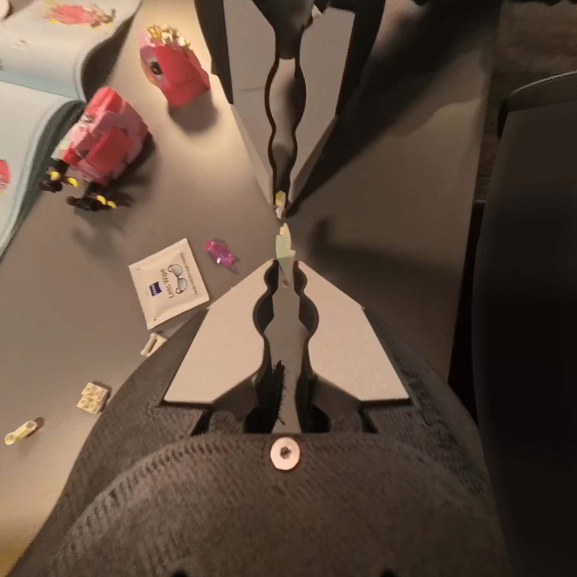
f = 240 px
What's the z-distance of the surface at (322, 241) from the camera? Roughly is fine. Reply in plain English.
The camera sees the surface at (322, 241) at a depth of 18 cm.
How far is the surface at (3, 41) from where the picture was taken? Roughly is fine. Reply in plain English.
The surface at (3, 41) is at a depth of 23 cm.
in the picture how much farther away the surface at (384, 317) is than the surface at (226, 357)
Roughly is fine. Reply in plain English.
The depth offset of the surface at (384, 317) relative to the surface at (226, 357) is 9 cm.
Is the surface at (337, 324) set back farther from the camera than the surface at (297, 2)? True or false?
false
